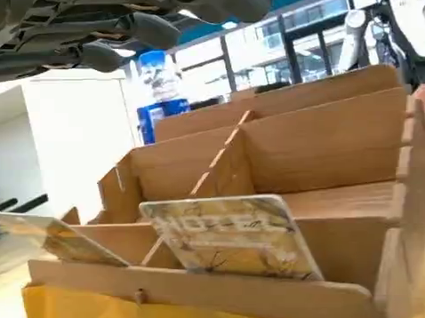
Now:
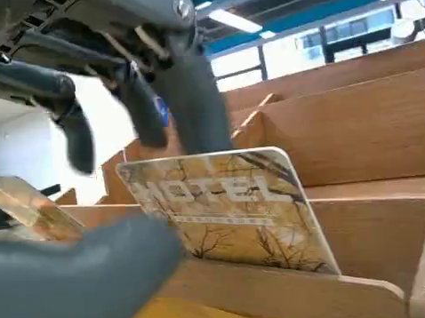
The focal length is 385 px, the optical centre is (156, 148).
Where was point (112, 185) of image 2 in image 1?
[110, 199]
